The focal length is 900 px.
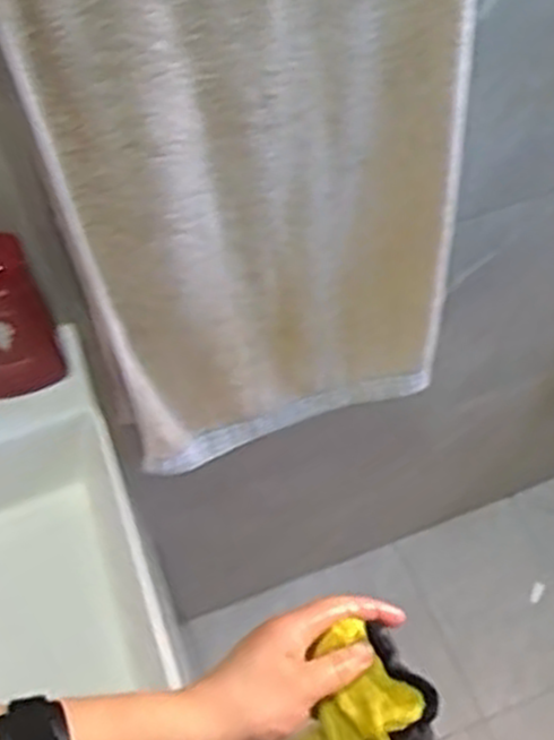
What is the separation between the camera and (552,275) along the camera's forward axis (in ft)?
4.049

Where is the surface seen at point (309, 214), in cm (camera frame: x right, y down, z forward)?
(3.0, -14.3, 82.0)

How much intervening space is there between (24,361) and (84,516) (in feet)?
0.633

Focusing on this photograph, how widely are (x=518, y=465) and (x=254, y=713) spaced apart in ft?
4.036

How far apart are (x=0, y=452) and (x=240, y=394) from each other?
10.01 inches

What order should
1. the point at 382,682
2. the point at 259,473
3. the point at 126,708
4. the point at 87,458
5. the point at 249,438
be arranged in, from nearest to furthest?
the point at 126,708 < the point at 382,682 < the point at 87,458 < the point at 249,438 < the point at 259,473

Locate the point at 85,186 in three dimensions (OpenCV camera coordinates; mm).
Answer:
(-158, -151, 735)

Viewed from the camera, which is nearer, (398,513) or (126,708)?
(126,708)

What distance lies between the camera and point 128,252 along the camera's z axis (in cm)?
79.9

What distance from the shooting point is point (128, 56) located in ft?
2.078

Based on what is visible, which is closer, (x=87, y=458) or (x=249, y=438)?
(x=87, y=458)

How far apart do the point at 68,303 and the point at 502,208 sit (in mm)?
540

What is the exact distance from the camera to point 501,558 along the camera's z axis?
1679 millimetres

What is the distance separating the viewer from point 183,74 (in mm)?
668

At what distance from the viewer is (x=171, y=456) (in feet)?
3.254

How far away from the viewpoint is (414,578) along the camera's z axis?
5.536 feet

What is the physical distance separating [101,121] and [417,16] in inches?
10.35

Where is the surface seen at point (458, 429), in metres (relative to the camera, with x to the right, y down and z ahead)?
(0.291, 0.094, 1.453)

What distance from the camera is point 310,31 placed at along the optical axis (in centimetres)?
67.5

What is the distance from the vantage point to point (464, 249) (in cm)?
114.1

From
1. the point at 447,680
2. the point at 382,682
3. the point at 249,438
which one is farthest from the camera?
the point at 447,680

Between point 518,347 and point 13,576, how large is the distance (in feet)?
2.524

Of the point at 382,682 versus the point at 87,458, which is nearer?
the point at 382,682
